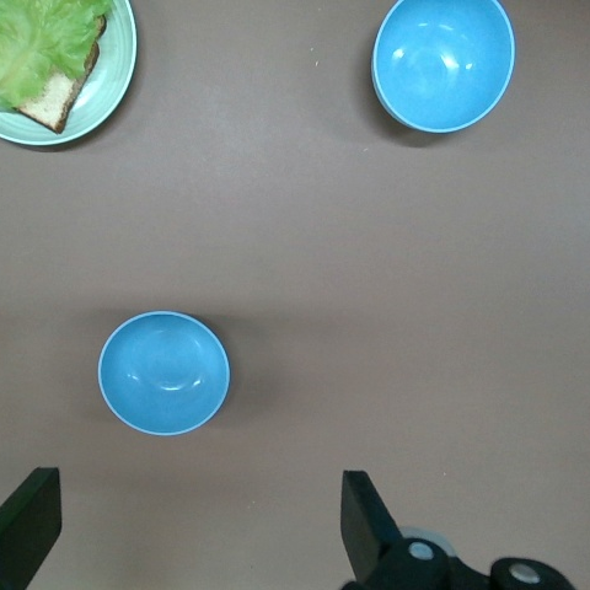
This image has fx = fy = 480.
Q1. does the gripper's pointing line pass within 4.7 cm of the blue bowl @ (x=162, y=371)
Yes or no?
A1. no

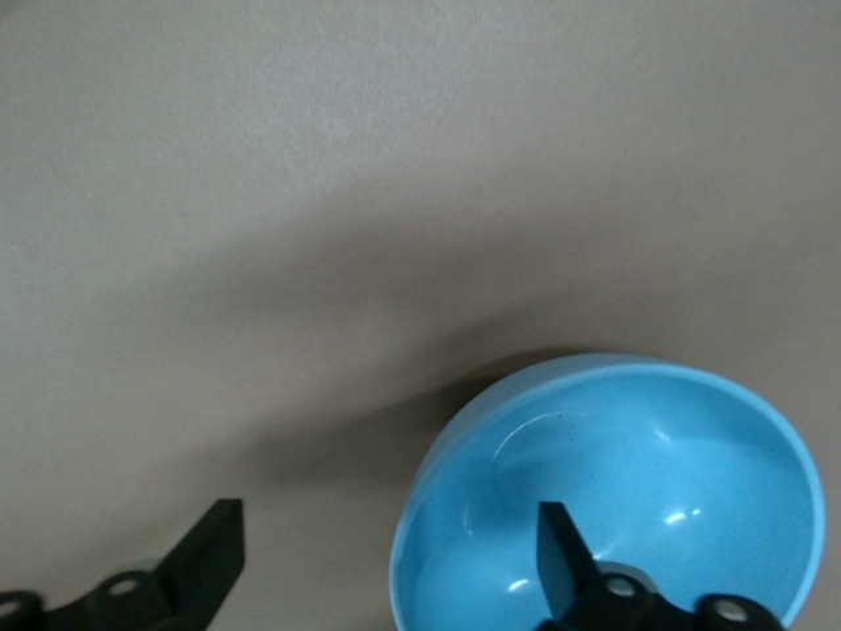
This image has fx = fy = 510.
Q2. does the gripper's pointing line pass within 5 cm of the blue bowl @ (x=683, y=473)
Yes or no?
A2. no

